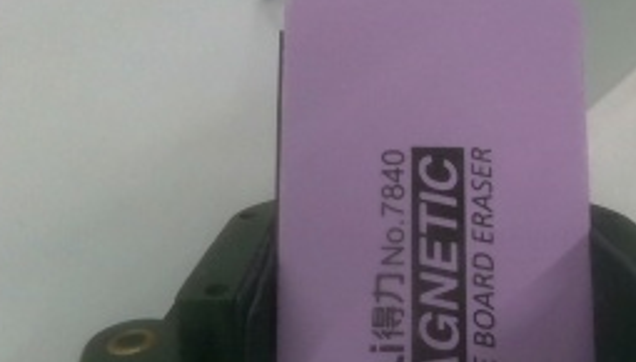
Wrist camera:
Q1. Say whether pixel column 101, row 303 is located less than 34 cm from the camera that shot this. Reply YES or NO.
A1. YES

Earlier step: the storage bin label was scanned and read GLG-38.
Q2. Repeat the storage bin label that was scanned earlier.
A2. GLG-38

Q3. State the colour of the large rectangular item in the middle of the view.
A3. It is purple.

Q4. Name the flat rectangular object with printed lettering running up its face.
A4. A magnetic board eraser

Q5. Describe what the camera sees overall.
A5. A flat rectangular board eraser with dark printed lettering fills much of the view, standing in front of dark gripper parts. Behind it is a plain, pale surface. A brass-coloured ring is visible on the dark part at the lower left.

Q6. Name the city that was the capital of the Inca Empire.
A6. The capital of the Inca Empire was Cusco.

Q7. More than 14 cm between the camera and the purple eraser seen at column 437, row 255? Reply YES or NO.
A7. NO

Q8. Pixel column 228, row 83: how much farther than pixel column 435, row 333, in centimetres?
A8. 14.1 cm

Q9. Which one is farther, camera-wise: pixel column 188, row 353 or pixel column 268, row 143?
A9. pixel column 268, row 143

